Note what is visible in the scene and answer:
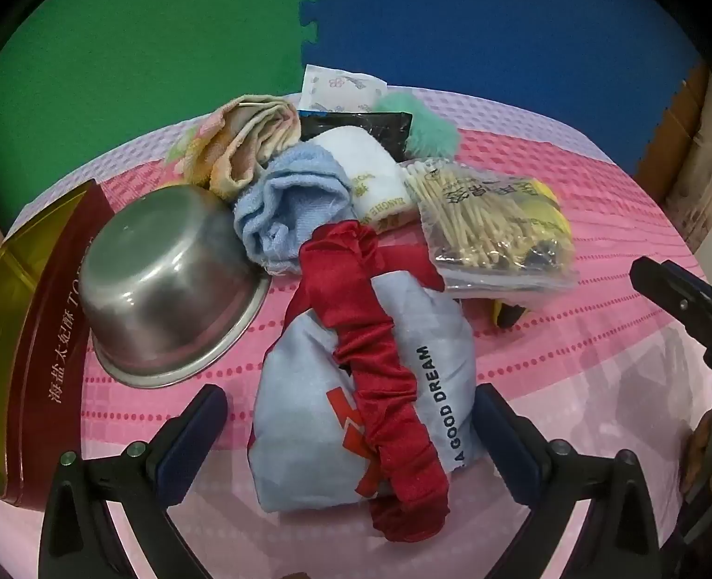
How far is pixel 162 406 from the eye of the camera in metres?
0.097

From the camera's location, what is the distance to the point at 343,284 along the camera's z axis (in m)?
0.084

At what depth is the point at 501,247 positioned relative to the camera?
0.098 m

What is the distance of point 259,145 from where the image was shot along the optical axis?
129 mm

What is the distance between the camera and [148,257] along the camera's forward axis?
0.312 ft

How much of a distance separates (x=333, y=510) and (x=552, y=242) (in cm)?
13.1

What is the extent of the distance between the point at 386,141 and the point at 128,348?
20.2 centimetres

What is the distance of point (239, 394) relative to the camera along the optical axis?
104 millimetres

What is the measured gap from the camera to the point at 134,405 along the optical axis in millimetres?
95

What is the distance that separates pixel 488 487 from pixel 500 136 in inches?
13.61

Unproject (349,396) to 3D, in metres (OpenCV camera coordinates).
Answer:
(-0.002, 0.030, 0.078)

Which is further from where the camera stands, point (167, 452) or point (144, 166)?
point (144, 166)

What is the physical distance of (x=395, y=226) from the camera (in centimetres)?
15.9

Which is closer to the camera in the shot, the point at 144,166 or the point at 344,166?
the point at 344,166

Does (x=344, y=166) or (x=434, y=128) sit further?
(x=434, y=128)

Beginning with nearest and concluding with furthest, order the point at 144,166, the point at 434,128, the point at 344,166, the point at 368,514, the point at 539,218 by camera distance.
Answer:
the point at 368,514 → the point at 539,218 → the point at 344,166 → the point at 434,128 → the point at 144,166

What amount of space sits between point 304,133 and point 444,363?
188mm

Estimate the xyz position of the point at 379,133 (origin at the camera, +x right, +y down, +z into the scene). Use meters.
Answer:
(0.017, -0.114, 0.187)

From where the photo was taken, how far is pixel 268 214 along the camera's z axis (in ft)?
0.375

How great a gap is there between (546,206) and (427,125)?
0.131 meters

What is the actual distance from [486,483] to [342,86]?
0.292m

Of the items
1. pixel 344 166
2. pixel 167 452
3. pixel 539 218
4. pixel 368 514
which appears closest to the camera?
pixel 167 452

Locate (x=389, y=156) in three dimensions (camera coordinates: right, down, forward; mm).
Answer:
(21, -82, 165)
